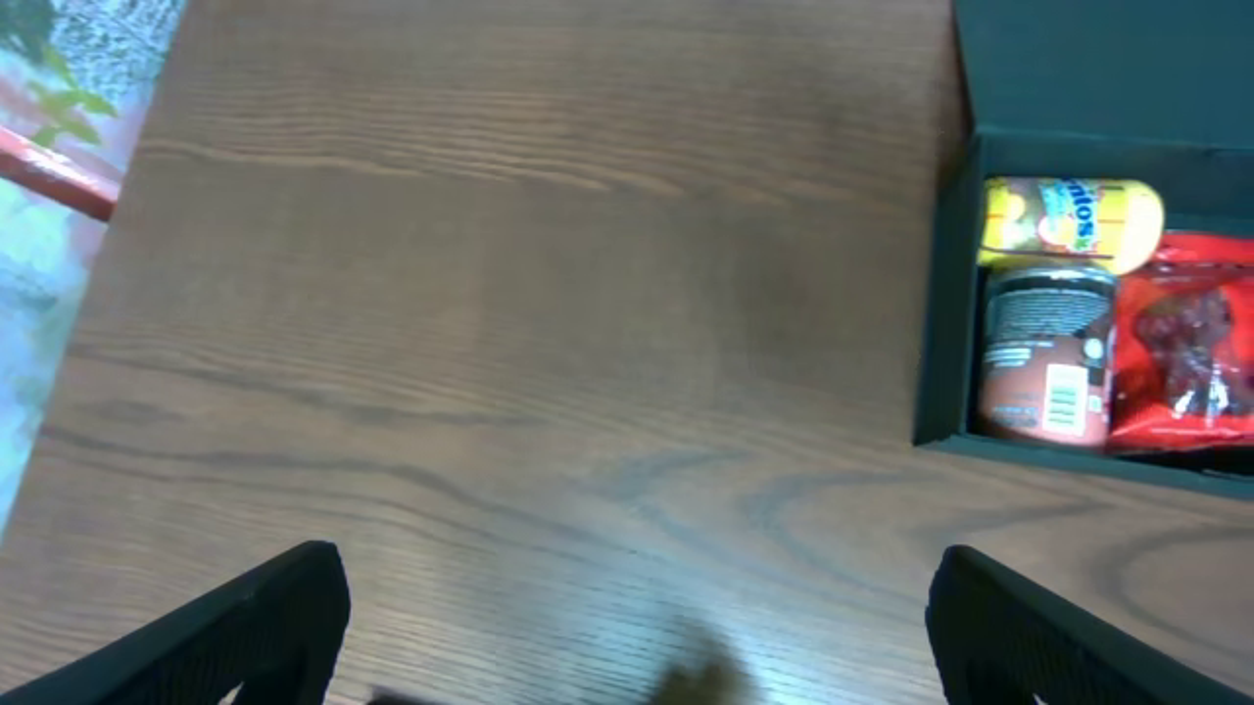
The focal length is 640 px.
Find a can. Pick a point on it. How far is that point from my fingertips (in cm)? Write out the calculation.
Where the fingertips would meet: at (624, 577), depth: about 9.5 cm
Can: at (1051, 302), depth: about 34.8 cm
Ahead = object depth - fingertip depth = 34.8 - 9.5 = 25.3 cm
Right of the fingertips: about 23.3 cm
Down from the fingertips: about -6.1 cm
Total distance = sqrt(ahead^2 + right^2 + down^2) = sqrt(25.3^2 + 23.3^2 + (-6.1)^2) = 34.9 cm
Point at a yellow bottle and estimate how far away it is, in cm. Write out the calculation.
Location: (1061, 218)
Edge pixels: (1070, 260), (1076, 180)
Size in the image = sqrt((1076 - 1070)^2 + (260 - 180)^2) = 80 px
Real size: about 4.8 cm
Distance = focal length * real size / size in the image = 640 * 4.8 / 80 = 38.4 cm
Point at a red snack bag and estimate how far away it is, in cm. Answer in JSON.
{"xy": [1186, 296], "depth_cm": 36.2}
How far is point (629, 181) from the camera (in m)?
0.485
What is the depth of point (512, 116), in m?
0.514
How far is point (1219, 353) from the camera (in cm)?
34.7
